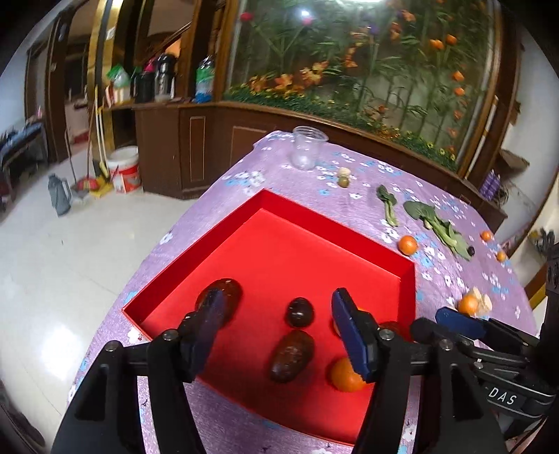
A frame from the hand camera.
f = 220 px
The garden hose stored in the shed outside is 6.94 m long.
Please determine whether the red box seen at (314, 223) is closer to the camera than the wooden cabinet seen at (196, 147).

yes

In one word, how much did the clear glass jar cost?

Unknown

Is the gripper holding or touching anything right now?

The gripper doesn't appear to be holding anything; its black fingers are open over the red container.

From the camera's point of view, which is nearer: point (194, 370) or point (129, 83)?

point (194, 370)

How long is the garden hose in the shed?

6.94 m

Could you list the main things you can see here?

I can see a red container with dark and orange round items in it, a clear jar, green leafy vegetables, a flowery tablecloth, bottles, a wooden counter, a white bucket and black gripper fingers.

